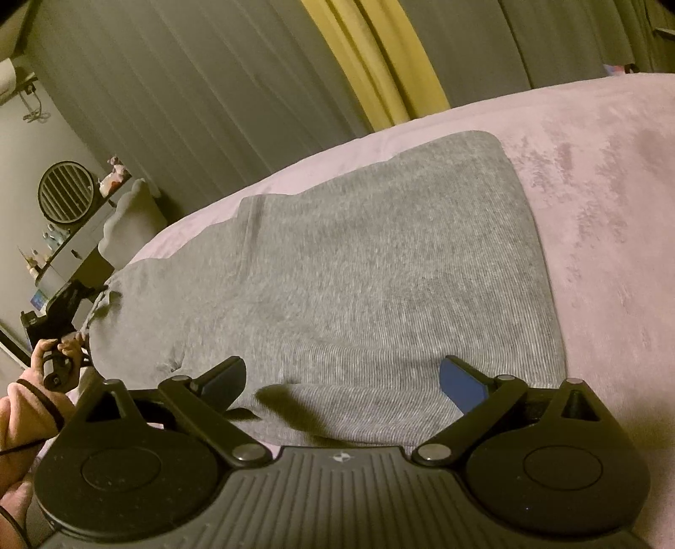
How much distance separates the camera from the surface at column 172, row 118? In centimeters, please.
122.1 centimeters.
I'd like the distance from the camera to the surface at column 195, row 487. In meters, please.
0.043 meters.
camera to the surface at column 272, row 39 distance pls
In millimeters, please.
846 millimeters.
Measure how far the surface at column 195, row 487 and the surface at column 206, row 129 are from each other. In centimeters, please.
153.3 centimeters.
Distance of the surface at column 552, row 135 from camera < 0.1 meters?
No.
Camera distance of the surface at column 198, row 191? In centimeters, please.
157.6 centimeters.
